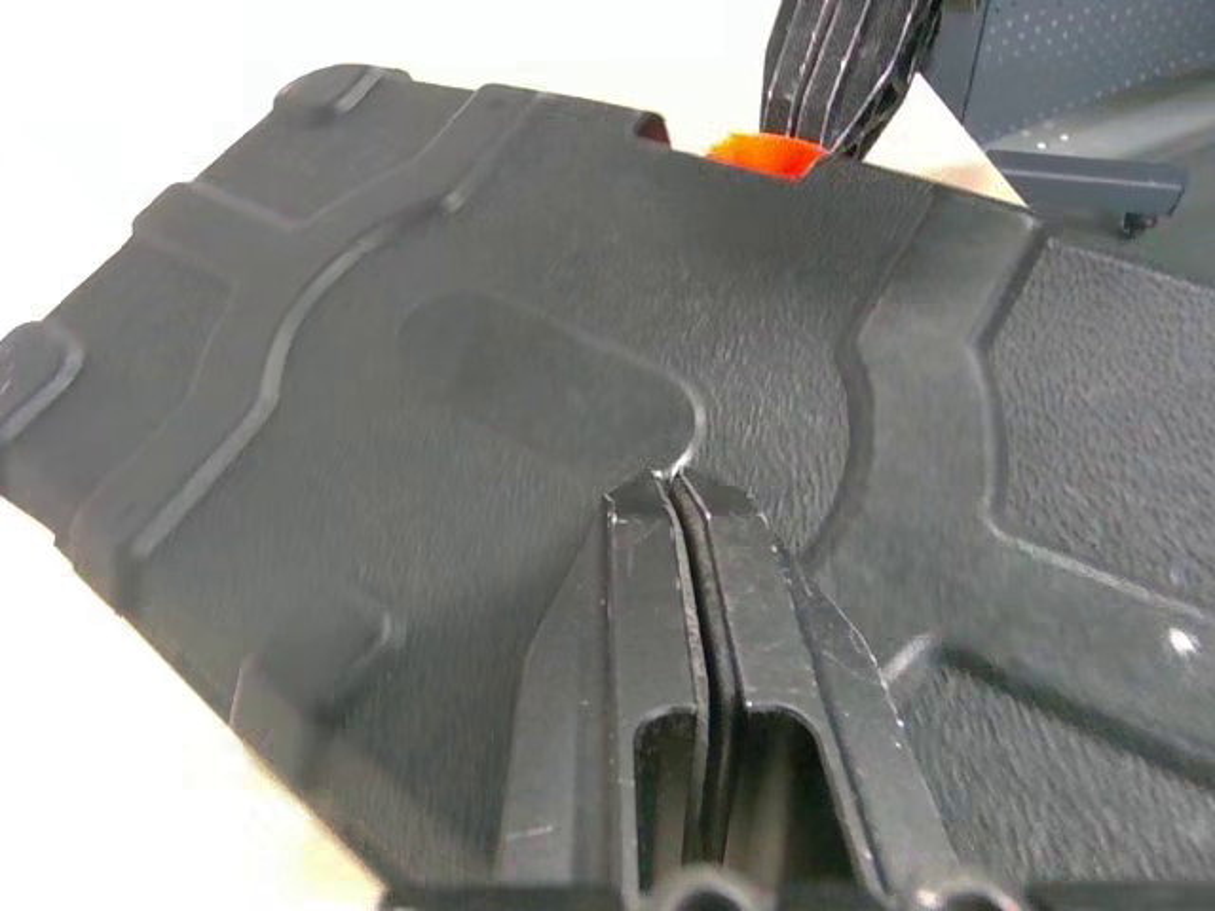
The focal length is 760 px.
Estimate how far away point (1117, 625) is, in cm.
9.2
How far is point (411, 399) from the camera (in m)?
0.15
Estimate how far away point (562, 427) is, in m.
0.13
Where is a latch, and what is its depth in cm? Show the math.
Pixel: (766, 148)
Edges: (718, 143), (813, 162)
Size in pixels = sqrt((813 - 718)**2 + (162 - 143)**2) = 97 px
Actual size ~ 1.8 cm
Depth = focal length * actual size / size in pixels = 760 * 1.8 / 97 = 14.1 cm
